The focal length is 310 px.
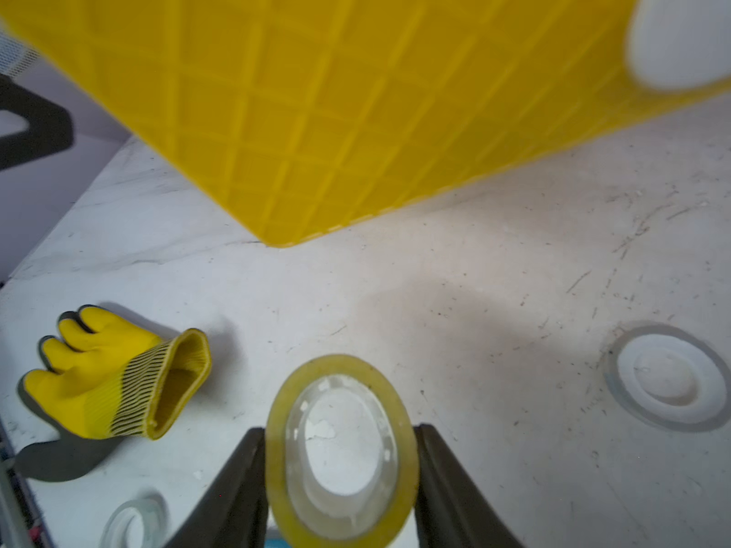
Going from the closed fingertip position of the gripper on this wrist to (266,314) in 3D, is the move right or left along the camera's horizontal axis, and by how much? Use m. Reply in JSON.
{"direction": "left", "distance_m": 0.075}

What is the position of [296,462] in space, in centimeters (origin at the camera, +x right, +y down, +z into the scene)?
(-2.0, 4.9, 8.5)

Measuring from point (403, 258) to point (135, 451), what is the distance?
0.254 m

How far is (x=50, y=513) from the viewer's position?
225 millimetres

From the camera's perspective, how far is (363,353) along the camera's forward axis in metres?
0.216

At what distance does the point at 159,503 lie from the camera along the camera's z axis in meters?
0.208

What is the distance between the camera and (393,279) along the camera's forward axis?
0.234 metres

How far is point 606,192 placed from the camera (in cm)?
22.1

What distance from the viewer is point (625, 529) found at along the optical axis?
0.503 feet

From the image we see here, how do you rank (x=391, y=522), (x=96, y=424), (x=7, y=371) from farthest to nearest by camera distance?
(x=7, y=371) > (x=96, y=424) > (x=391, y=522)

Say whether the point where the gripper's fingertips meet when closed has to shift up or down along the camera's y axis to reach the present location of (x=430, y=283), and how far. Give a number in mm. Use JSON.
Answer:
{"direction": "up", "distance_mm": 42}

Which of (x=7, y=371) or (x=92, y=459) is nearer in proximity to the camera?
(x=92, y=459)

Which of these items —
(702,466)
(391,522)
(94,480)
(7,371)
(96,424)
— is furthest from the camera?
(7,371)

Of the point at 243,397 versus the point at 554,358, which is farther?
the point at 243,397

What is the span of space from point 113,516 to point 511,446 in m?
0.261

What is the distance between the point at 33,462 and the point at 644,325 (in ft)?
1.425

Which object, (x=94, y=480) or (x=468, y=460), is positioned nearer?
(x=468, y=460)

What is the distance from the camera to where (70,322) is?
273mm

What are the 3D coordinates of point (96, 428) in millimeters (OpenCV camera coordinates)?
(-191, 102, 203)

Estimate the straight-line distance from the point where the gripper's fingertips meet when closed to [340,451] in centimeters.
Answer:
11.2

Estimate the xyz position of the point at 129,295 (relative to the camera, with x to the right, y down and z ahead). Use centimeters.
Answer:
(-25.1, 2.1, 30.6)

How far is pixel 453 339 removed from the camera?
205 mm

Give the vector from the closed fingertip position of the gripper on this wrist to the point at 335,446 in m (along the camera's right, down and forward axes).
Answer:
(-0.012, 0.053, 0.099)

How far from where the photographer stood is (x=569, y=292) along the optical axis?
0.200 metres

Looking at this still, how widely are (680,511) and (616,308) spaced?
0.292ft

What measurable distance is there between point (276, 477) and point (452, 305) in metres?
0.162

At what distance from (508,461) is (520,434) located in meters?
0.014
